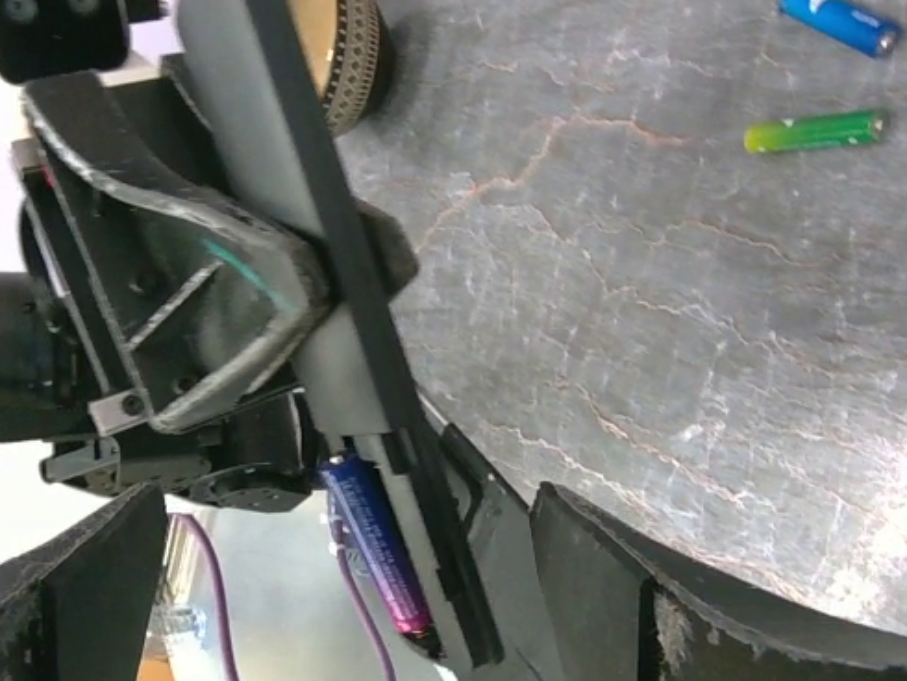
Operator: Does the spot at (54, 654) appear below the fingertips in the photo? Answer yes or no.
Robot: Yes.
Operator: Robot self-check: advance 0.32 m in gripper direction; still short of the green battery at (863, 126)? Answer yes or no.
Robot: no
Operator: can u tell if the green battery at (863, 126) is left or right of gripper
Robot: Hmm, right.
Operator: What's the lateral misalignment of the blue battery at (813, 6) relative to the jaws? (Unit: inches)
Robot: 6.2 in right, approximately.
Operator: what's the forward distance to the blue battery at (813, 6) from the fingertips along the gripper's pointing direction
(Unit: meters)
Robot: Estimated 0.174 m.
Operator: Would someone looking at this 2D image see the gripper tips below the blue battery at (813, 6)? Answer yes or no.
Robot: Yes.
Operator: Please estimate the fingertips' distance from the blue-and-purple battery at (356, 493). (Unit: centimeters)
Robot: Approximately 0.7 cm.
